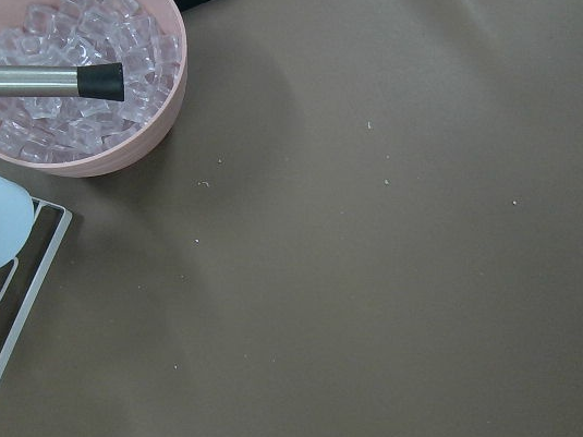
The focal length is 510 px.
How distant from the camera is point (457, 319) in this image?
0.428m

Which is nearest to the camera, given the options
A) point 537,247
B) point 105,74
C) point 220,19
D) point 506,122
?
point 105,74

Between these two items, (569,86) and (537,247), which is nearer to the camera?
(537,247)

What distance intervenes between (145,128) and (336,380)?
0.830ft

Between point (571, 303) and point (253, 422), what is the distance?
0.280 meters

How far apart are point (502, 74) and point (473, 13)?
7.4cm

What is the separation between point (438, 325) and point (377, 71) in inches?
9.72

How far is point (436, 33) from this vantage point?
0.511m

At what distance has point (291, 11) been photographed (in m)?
0.523

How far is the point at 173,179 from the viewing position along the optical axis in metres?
0.471

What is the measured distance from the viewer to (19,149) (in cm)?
41.1

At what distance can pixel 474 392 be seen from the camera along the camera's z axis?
0.411 meters

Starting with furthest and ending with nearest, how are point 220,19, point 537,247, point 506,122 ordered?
1. point 220,19
2. point 506,122
3. point 537,247

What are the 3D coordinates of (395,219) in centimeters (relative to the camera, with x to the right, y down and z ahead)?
(9.2, 0.1, 45.5)

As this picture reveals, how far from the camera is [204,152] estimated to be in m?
0.479

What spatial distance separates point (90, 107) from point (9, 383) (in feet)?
0.806

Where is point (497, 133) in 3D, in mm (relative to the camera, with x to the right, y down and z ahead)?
(190, -79, 477)

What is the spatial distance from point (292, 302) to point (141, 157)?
0.181 m

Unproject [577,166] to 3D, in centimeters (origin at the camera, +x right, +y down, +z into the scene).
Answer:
(25.6, -4.7, 46.6)

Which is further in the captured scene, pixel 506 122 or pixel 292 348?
pixel 506 122

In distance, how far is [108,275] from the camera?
1.462 feet

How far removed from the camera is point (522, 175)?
18.27 inches

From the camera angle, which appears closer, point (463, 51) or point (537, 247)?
point (537, 247)
